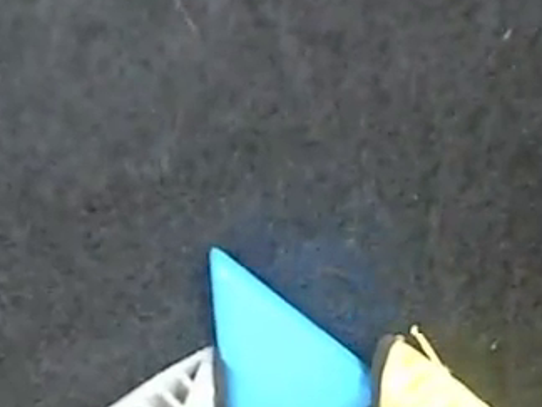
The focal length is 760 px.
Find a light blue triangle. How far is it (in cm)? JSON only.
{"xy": [275, 386], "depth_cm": 10.9}
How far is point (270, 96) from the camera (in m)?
0.101
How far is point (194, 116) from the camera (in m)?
0.101
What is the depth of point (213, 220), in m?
0.106
